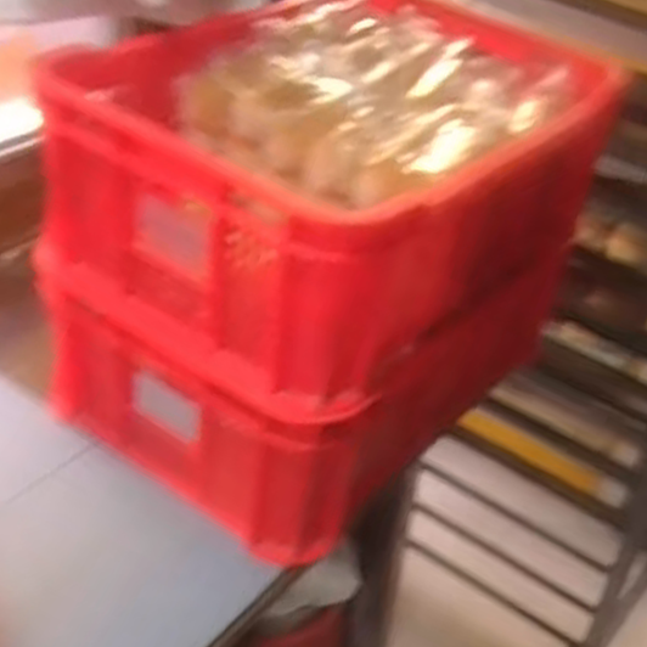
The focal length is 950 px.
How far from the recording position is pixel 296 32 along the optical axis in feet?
3.174

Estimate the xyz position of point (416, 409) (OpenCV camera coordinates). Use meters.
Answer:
(0.092, 0.084, 0.931)

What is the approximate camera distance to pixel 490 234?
84.8 centimetres

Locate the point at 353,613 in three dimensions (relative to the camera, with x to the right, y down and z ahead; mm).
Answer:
(48, 468, 1516)

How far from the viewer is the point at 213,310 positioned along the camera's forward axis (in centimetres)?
76.8

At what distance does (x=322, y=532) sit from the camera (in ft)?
2.794

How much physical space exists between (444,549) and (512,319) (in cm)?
102.5

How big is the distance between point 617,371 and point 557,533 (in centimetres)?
39.3

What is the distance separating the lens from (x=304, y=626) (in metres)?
1.400

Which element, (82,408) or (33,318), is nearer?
(82,408)

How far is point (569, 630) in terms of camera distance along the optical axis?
73.35 inches

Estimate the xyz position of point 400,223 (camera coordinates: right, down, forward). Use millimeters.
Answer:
(56, -73, 693)

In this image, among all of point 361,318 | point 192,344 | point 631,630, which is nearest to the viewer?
point 361,318

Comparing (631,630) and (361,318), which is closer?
(361,318)

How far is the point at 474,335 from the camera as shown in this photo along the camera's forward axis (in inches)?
37.64

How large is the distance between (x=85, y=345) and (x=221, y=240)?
0.735 feet

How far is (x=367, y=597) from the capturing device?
4.983ft

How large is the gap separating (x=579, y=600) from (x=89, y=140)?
58.82 inches

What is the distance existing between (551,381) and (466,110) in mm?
1099

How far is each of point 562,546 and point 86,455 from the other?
1.261m

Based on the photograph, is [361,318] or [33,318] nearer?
[361,318]

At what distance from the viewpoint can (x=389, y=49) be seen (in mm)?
979

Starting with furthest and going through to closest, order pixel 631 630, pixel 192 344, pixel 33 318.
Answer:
pixel 631 630 → pixel 33 318 → pixel 192 344
